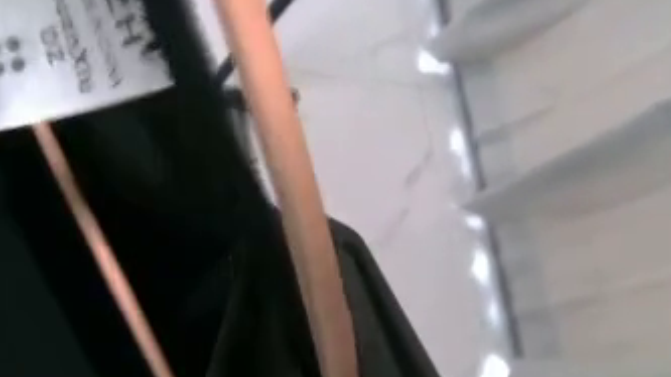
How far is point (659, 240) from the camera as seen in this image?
1.30 metres

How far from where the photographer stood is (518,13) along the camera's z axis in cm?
148.9

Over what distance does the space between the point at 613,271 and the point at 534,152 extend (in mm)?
303

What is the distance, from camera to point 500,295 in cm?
152.9

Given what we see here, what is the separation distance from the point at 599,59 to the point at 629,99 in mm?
107

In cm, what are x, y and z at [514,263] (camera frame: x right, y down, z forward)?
(39.6, 17.2, 153.0)

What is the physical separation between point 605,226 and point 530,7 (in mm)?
482

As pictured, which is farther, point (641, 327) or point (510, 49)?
point (510, 49)

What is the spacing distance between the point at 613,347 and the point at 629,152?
38.2cm

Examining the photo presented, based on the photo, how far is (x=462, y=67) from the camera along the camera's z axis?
1.64m

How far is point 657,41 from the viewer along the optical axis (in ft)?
4.18

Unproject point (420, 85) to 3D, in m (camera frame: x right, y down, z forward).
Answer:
(0.190, -0.237, 1.607)

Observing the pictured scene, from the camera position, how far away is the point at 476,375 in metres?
1.44

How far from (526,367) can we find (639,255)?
32.5cm

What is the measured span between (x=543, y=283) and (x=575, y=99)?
39.0 cm

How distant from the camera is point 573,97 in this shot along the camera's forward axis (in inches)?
56.41

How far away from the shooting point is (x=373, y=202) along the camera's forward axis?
1.44m

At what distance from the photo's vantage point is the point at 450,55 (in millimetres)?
1620

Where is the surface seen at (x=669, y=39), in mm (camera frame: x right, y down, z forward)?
(576, -256, 1258)

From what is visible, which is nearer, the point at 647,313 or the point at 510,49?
the point at 647,313
